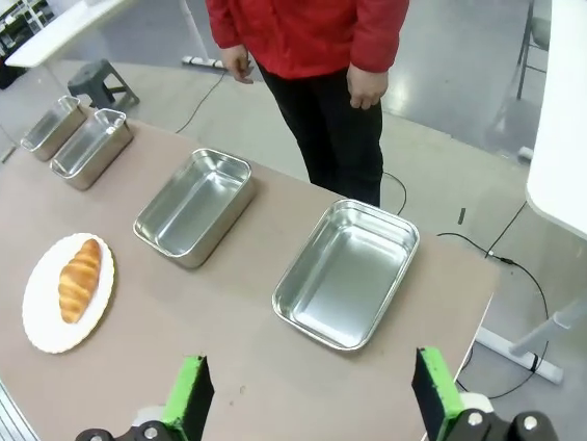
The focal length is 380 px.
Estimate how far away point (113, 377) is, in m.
0.49
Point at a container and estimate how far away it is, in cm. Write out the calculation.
Position in the image: (203, 200)
Endpoints: (161, 252), (233, 157)
Size in the image = √((233 − 161)² + (252 − 157)²) = 119 px
Actual size ≈ 18.8 cm
Depth = focal length × actual size ÷ size in the image = 380 × 18.8 ÷ 119 = 60.0 cm
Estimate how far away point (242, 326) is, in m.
0.49
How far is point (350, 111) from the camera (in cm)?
90.8
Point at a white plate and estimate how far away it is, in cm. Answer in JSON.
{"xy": [50, 335], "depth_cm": 53.4}
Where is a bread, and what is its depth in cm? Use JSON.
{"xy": [78, 281], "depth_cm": 53.4}
